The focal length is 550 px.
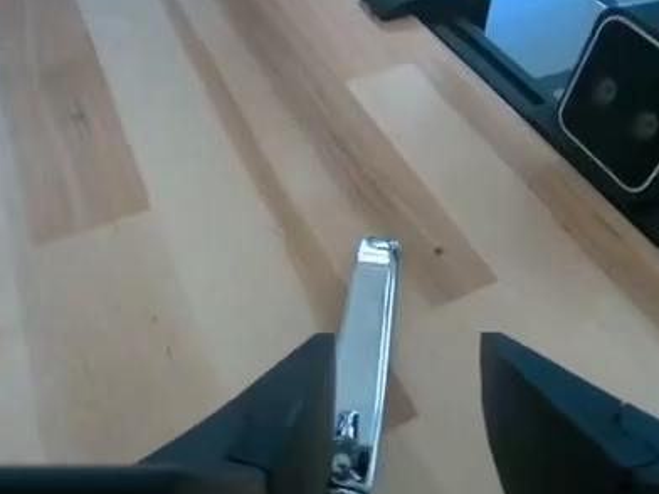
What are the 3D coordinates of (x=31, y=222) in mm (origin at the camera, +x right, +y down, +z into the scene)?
(-96, -8, 183)

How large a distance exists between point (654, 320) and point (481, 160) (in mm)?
79

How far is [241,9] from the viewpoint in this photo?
265 millimetres

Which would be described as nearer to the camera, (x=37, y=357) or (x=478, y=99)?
(x=37, y=357)

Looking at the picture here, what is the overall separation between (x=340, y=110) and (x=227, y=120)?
1.71 inches

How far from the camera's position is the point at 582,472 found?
0.064 meters

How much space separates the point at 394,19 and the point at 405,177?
0.105 m

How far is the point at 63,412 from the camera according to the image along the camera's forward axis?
14.1 centimetres

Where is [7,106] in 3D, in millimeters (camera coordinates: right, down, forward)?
(-125, -55, 221)

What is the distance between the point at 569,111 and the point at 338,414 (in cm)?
12.8

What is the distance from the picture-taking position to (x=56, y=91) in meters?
0.226

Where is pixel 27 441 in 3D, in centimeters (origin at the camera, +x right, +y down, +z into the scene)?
(-7.4, 4.8, 13.7)

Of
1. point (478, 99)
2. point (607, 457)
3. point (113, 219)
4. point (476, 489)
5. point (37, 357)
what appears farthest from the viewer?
point (478, 99)

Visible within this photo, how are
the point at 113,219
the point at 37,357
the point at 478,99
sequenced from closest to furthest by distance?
the point at 37,357 < the point at 113,219 < the point at 478,99

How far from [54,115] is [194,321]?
4.53 inches

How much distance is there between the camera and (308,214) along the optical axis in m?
0.182

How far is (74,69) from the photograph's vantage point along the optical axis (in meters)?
0.236

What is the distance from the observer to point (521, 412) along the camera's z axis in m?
0.081

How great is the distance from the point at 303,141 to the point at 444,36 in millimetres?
94

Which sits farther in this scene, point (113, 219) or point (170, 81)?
point (170, 81)

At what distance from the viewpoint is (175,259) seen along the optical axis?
171 millimetres

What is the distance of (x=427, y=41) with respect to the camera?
0.246 metres
